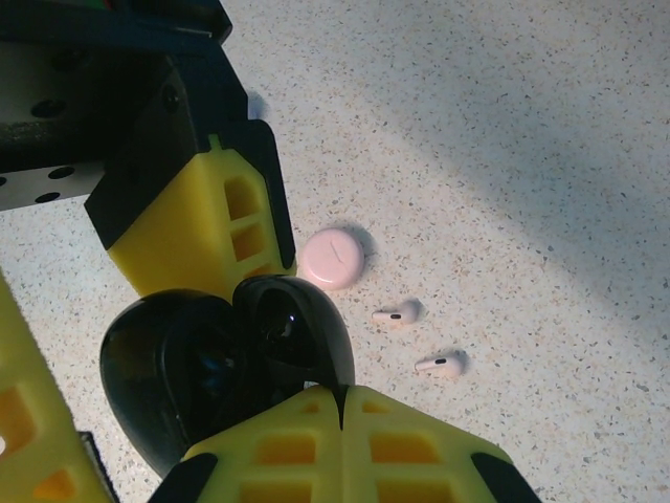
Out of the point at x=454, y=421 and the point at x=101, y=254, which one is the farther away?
The point at x=101, y=254
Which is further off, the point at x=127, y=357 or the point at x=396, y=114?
The point at x=396, y=114
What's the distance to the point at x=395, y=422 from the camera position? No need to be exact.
7 centimeters
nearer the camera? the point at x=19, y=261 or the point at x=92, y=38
The point at x=92, y=38
